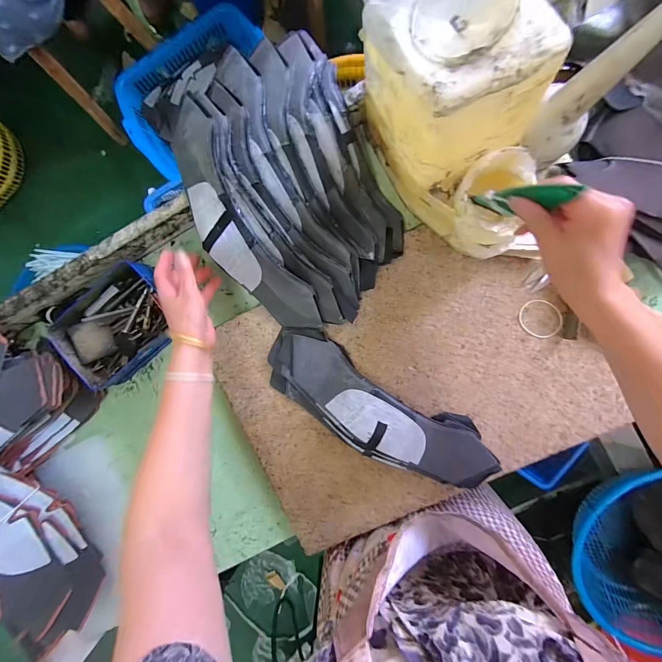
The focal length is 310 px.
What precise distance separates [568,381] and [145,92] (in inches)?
58.08

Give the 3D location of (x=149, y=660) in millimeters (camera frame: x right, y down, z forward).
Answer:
(-119, 216, 201)

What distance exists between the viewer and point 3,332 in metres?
0.459

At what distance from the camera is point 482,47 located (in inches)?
10.45

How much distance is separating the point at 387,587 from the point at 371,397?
21.2 cm

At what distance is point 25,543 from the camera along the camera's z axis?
1.370 feet

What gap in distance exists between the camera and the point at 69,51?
1161mm

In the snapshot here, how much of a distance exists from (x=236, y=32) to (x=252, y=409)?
124.0 cm

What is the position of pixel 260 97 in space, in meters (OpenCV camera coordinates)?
(-0.087, -0.289, 0.379)

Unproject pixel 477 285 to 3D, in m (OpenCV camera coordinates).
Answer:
(0.211, -0.065, 0.441)

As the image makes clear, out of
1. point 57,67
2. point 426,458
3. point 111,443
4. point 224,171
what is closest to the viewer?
point 224,171

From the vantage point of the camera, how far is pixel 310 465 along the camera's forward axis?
1.559ft

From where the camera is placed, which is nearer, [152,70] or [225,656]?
[225,656]

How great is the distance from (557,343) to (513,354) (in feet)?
0.207

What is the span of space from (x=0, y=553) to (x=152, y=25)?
1764 millimetres

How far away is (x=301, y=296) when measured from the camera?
0.415 metres

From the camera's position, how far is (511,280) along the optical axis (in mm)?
437

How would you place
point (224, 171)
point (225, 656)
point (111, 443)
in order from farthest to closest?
point (111, 443) > point (224, 171) > point (225, 656)

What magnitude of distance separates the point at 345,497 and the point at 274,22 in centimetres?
158.4

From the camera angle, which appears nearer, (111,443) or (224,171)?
(224,171)

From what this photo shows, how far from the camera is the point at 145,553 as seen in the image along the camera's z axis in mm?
273

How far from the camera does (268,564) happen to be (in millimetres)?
1265

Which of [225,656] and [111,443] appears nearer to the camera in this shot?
[225,656]
